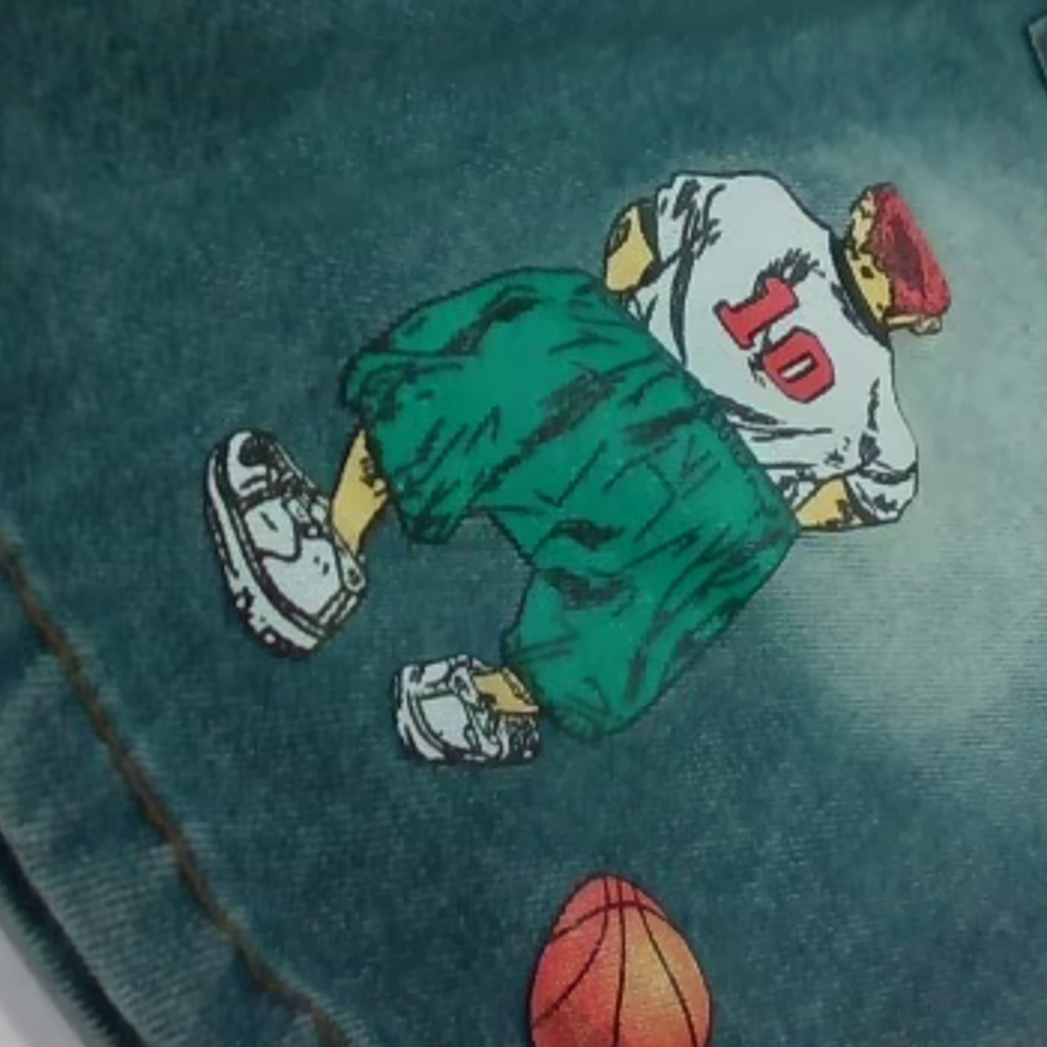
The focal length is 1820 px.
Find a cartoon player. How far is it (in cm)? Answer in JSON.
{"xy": [662, 420], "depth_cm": 24.2}
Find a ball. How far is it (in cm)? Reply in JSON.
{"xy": [623, 1003], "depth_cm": 21.2}
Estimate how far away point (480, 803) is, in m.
0.21
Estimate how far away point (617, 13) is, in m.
0.25
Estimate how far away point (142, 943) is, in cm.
17.6
